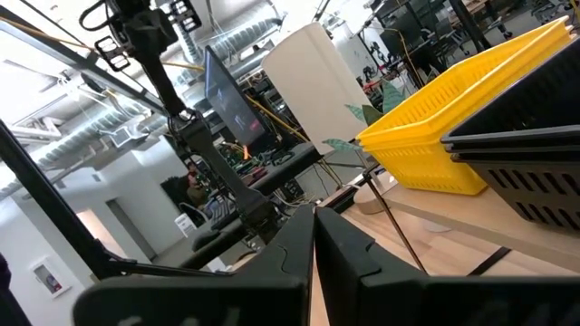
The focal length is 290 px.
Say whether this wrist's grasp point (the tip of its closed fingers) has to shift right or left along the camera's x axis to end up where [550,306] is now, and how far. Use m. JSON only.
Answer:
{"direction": "right", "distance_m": 0.022}

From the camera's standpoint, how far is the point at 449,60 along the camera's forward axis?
3942 mm

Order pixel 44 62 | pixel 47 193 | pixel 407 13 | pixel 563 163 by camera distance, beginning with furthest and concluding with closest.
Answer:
pixel 407 13 > pixel 44 62 > pixel 47 193 > pixel 563 163

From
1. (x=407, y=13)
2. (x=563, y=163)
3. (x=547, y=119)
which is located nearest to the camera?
(x=563, y=163)

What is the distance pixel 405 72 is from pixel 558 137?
421.4cm

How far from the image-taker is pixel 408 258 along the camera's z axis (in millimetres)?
440

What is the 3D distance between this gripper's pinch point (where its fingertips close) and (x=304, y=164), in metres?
1.045

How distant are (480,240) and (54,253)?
16.484ft

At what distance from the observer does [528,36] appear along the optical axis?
24.7 cm

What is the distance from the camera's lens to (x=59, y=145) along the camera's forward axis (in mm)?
3630

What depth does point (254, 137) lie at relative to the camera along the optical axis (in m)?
1.267

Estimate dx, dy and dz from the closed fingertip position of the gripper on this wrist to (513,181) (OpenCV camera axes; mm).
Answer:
(102, -10, 35)

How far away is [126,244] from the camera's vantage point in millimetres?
4195

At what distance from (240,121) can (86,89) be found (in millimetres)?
3156

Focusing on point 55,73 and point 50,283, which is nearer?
point 55,73

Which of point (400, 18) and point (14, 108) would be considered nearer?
point (14, 108)

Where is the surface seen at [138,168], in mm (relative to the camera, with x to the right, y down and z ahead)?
(-2180, 62, 4308)

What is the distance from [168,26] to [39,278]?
4865 mm

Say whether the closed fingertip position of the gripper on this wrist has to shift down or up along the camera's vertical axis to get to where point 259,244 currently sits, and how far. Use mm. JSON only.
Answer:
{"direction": "down", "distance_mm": 200}

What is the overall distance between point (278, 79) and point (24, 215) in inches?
187.42

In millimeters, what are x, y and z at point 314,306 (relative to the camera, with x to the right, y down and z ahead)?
(46, 228, 470)

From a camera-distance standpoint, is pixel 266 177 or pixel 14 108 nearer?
pixel 266 177

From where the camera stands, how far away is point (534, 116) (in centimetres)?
17.4

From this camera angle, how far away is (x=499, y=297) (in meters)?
0.035

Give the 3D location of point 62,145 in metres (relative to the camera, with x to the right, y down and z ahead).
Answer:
(-2.808, -0.244, 3.659)

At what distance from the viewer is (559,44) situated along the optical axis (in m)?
0.221

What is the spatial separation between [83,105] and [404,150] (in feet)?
14.209
